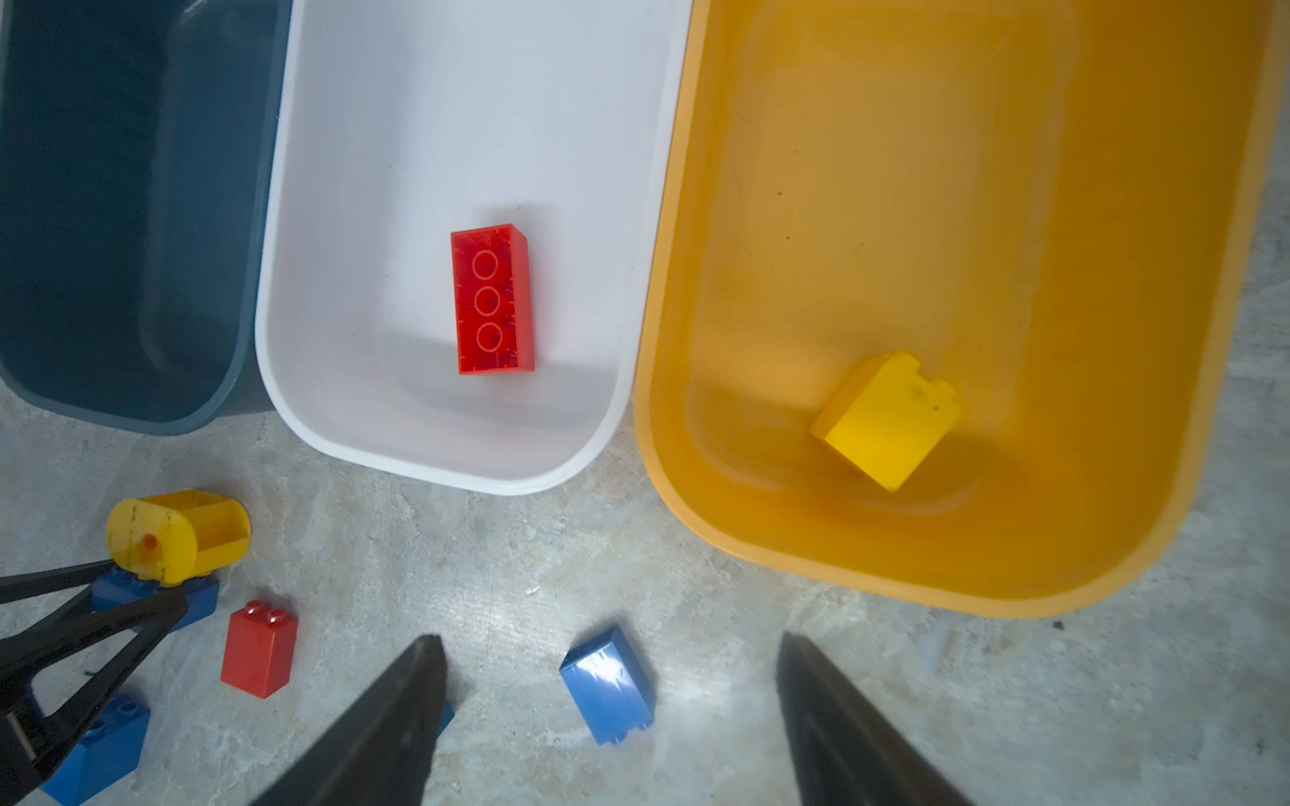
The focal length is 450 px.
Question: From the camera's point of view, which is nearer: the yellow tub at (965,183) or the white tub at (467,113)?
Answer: the yellow tub

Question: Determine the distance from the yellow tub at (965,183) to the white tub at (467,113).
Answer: 0.24 m

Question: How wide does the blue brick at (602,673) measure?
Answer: 0.03 m

